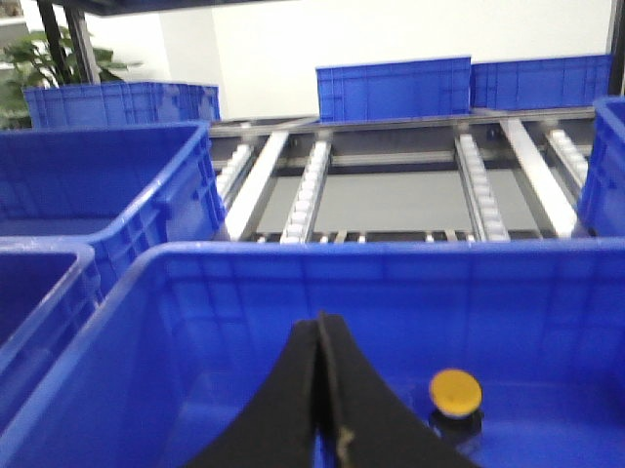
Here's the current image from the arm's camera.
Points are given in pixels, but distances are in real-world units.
dist the point at column 494, row 142 to the point at column 551, row 440 - 0.674 meters
less depth (the point at column 237, row 152 vs the point at column 551, row 440) - the point at column 551, row 440
distance from camera to the point at column 494, row 142 - 0.957 meters
distance from camera to the point at column 358, row 414 - 0.074 meters
shallower of the point at column 135, row 160 and the point at column 232, row 409 - the point at column 232, row 409
depth reading for the point at column 272, row 152 - 0.933 meters
